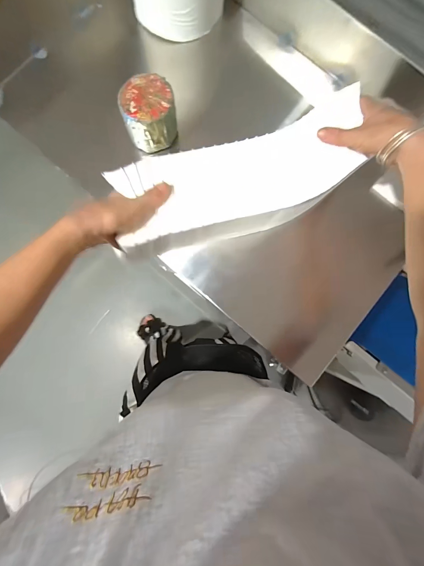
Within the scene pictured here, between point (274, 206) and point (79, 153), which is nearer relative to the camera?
point (274, 206)

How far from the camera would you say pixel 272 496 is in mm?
191

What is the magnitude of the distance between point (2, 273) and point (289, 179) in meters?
0.374

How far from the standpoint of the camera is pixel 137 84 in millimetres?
420

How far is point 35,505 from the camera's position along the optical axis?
17.9 centimetres

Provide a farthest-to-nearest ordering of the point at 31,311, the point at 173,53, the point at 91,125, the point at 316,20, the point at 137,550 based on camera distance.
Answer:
the point at 91,125, the point at 173,53, the point at 316,20, the point at 31,311, the point at 137,550

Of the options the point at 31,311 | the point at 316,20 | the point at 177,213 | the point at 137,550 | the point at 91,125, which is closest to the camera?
the point at 137,550

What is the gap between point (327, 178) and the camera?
39.5cm

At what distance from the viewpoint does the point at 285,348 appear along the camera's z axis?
2.084ft

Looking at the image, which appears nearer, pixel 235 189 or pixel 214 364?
pixel 235 189

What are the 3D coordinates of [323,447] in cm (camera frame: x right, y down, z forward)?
(9.0, 13.2, 22.5)

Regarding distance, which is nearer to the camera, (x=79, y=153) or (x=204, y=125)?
(x=79, y=153)

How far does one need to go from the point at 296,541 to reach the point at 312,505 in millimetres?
26

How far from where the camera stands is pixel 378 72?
1.578 ft

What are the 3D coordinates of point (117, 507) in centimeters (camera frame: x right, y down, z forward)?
(-6.3, 14.7, 18.3)

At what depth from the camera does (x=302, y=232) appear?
638 mm

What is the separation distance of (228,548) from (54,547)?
10.2 cm

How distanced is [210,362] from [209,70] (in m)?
0.747

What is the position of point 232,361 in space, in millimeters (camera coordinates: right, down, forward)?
(37, 144, 505)

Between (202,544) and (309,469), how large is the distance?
0.091 metres

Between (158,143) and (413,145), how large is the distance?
38.5 cm

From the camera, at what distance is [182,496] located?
19.4 cm

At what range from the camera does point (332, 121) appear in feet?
1.296
